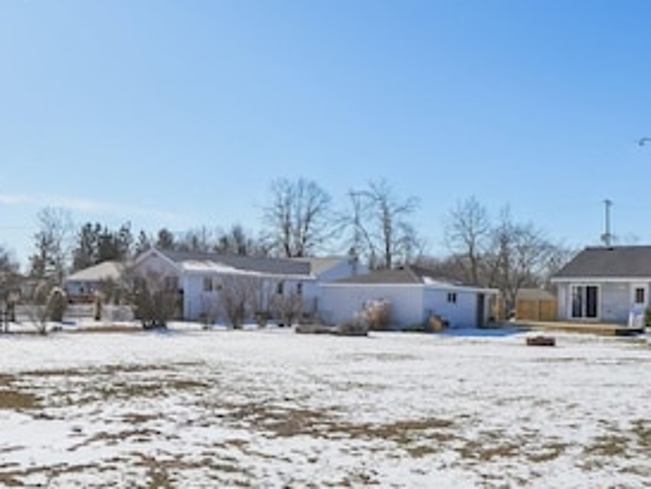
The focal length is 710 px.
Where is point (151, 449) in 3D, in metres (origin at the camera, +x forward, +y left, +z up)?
(7.23, 1.83, -2.17)

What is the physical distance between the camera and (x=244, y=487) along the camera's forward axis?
595 centimetres

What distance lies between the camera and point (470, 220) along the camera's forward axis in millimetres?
58666

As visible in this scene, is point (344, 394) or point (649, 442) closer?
point (649, 442)

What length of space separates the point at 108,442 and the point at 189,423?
4.49ft

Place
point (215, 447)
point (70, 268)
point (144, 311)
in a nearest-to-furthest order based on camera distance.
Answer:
point (215, 447)
point (144, 311)
point (70, 268)

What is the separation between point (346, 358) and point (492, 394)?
22.0 feet

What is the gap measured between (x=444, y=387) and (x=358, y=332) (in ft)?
53.9

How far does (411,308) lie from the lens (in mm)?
34731

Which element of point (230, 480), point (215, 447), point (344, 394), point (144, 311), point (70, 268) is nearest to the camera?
point (230, 480)

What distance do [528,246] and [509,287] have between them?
420cm

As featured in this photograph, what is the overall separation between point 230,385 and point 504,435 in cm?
556

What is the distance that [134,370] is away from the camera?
14.4 metres

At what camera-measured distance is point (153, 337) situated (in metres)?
24.8

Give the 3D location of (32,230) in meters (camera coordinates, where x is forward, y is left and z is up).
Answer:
(58.85, 24.48, 0.97)

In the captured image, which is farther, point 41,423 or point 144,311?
point 144,311

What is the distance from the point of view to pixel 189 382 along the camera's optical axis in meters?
12.7

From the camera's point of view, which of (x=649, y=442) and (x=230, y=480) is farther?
(x=649, y=442)

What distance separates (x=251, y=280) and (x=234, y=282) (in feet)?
4.64

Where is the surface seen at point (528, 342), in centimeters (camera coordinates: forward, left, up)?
(2468, -705, -350)

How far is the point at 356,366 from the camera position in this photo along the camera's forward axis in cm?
1650

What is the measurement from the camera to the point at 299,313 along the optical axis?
115 feet

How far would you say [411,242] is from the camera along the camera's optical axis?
200 ft
